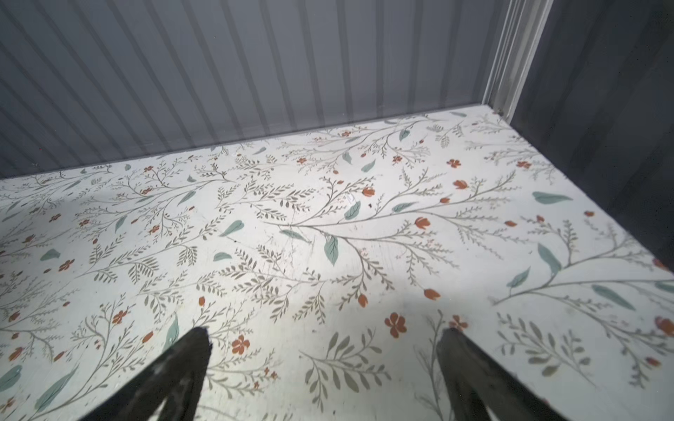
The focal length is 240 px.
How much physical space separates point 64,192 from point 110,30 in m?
0.269

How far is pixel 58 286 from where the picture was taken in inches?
10.39

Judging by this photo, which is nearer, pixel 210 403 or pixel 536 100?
pixel 210 403

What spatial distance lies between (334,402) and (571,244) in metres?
0.226

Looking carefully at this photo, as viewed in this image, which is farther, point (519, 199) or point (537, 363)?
point (519, 199)

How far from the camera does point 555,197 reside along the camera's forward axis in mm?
233

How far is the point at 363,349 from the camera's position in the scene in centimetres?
17.4

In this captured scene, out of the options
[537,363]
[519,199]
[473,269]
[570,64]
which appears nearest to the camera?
[537,363]

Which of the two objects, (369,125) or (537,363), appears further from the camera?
(369,125)

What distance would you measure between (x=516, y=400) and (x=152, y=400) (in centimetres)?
9.5

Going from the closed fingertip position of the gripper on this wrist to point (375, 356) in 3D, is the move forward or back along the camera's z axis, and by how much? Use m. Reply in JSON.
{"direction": "forward", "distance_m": 0.075}

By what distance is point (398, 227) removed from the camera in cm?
24.1

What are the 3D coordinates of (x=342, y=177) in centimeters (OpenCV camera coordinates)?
(2.1, -3.6, 31.1)

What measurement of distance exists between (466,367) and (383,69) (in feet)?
1.325

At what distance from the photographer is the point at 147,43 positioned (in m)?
0.378

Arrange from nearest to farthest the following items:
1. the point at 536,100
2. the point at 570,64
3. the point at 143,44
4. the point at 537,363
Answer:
the point at 537,363
the point at 570,64
the point at 536,100
the point at 143,44

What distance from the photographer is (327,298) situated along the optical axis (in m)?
0.205

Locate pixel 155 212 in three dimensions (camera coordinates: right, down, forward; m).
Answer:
(-0.239, 0.007, 0.330)

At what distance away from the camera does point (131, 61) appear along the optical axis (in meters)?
0.397

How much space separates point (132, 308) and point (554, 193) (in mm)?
433

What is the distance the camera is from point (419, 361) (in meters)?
0.164

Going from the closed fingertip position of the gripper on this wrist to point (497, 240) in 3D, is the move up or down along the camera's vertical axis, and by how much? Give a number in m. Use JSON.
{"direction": "up", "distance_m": 0.022}

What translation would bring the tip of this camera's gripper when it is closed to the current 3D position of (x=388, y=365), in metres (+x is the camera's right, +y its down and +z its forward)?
(0.043, 0.053, 0.070)

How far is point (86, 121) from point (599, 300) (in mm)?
767

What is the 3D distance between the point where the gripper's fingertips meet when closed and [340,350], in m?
0.096

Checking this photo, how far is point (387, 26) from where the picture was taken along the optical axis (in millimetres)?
349

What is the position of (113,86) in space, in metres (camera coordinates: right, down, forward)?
(-0.383, -0.202, 0.424)
